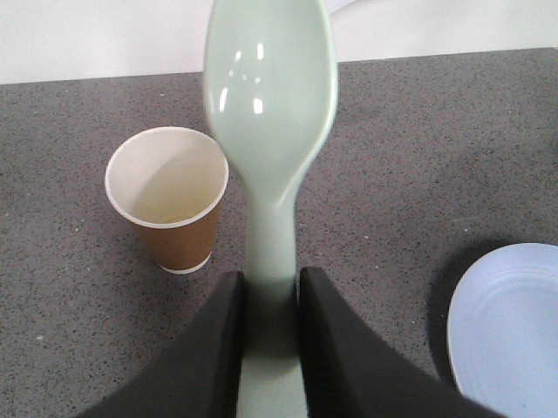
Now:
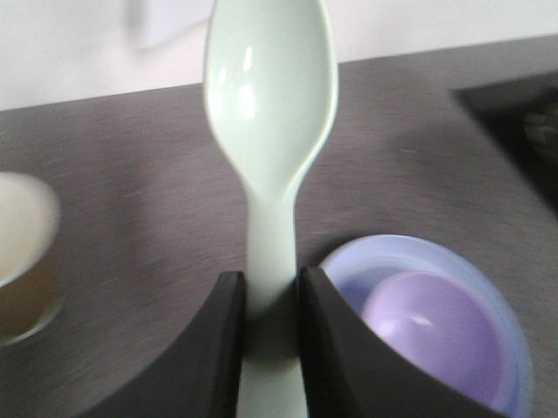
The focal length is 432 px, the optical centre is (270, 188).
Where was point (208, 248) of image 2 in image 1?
[346, 228]
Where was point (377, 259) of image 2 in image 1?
[530, 268]
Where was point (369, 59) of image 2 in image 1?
[534, 49]
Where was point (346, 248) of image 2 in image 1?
[496, 250]
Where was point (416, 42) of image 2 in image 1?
out of view
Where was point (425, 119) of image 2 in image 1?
out of view
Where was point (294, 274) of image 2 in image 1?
on the gripper
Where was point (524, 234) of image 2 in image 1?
out of view
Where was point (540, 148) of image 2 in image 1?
out of view
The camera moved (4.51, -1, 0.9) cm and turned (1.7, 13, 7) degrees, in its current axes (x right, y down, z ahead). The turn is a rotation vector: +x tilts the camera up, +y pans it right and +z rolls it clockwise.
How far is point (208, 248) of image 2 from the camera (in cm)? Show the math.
Match in image 1: (346, 228)
Lens distortion: small
With the camera's turn undone = (346, 228) rotated by (-1.7, -13, -7) degrees = (253, 237)
Shift in x = 253 - 208 = 45 px
Pixels from centre = 253 - 270 = -17 px
Depth = (focal length * move right - pixels from centre * move ahead) / shift = (432 * 4.51 - (-17) * 0.9) / 45 = (1948.32 - (-15.3)) / 45 = 1963.62 / 45 = 43.6 cm
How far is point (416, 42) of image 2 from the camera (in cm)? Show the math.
Match in image 1: out of view, so can't triangulate
Estimated depth: about 70.3 cm
